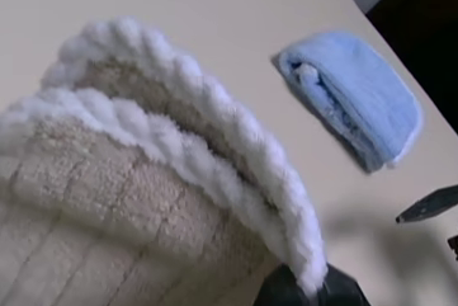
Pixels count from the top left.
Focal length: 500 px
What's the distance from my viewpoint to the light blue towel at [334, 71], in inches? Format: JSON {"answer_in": 17.7}
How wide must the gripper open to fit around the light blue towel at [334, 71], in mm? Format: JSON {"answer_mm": 140}
